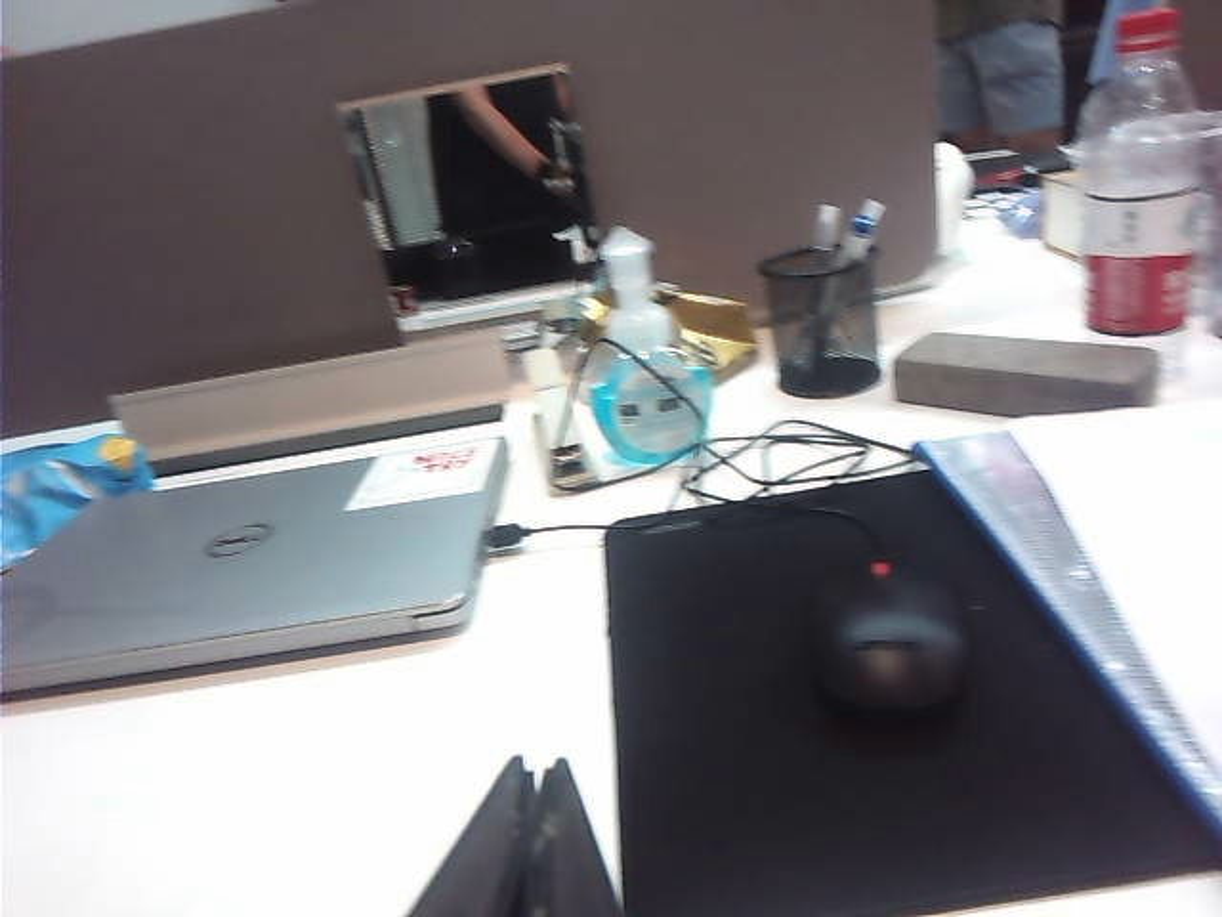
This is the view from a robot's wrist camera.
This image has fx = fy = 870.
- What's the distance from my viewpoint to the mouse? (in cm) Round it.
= 36
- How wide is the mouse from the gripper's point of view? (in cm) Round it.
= 6
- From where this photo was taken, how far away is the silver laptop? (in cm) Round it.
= 52
